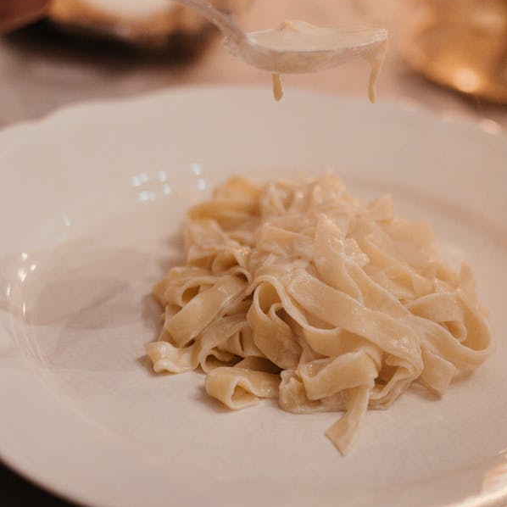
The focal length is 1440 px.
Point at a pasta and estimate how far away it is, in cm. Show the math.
Location: (314, 302)
Endpoints: (162, 279), (488, 330)
Apparent size = √((488 - 162)² + (330 - 279)²) = 330 px
Physical size ≈ 14.3 cm
Depth = focal length · physical size / apparent size = 1440 · 14.3 / 330 = 62.4 cm
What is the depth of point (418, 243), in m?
0.663
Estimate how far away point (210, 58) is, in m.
0.855
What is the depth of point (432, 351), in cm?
61.2
